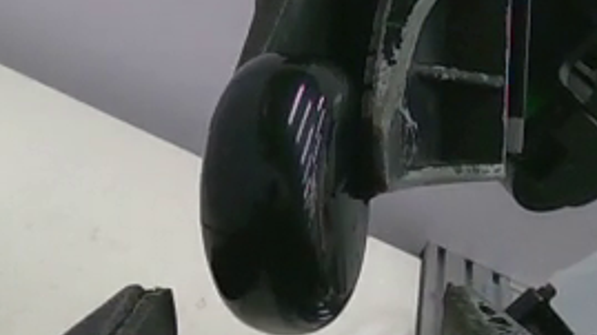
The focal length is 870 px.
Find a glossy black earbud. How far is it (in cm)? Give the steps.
Pixel: (285, 225)
Edge pixels: (285, 58), (285, 333)
Size in pixels = 333 - 58 = 275 px
Actual size: about 4.5 cm
Depth = focal length * actual size / size in pixels = 870 * 4.5 / 275 = 14.2 cm
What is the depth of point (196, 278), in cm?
64.9
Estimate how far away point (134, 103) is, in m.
0.838
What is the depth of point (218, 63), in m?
0.808
